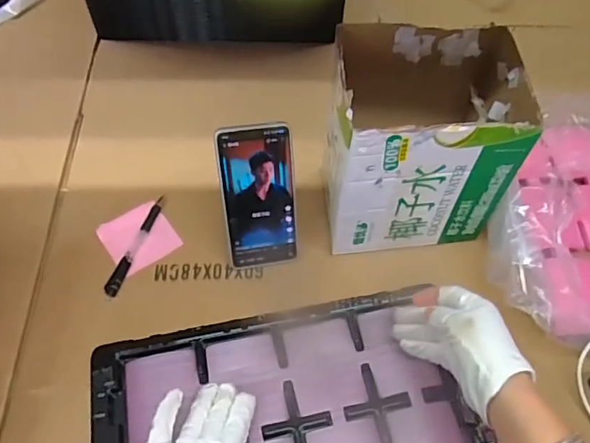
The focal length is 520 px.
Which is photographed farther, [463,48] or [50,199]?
[50,199]

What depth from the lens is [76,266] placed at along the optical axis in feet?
1.93

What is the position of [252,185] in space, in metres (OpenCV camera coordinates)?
(-0.045, -0.038, 0.553)

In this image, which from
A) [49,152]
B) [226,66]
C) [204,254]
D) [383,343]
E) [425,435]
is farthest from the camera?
[226,66]

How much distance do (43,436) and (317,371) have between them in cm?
26.9

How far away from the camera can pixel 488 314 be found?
1.493ft

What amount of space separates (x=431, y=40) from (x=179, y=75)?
40.5 cm

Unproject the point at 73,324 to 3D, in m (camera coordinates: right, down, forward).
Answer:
(-0.231, 0.108, 0.552)

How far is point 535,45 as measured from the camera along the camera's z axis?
40.81 inches

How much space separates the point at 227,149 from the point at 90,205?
0.748 feet

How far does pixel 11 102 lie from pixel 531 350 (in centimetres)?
71.5

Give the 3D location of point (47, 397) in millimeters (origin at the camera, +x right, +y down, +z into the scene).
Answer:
(-243, 173, 522)

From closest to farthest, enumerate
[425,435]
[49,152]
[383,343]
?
[425,435], [383,343], [49,152]

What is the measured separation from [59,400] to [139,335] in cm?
9.4

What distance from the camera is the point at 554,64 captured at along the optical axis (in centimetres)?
104.0

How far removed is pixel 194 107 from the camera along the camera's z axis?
2.533 feet

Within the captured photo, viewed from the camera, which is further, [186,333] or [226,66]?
[226,66]

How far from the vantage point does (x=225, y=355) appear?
54.5cm

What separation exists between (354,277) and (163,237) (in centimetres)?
22.9

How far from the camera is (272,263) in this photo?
0.60 m

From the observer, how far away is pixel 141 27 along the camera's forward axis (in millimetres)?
786

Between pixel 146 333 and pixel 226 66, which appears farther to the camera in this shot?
pixel 226 66

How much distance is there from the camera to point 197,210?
25.27 inches
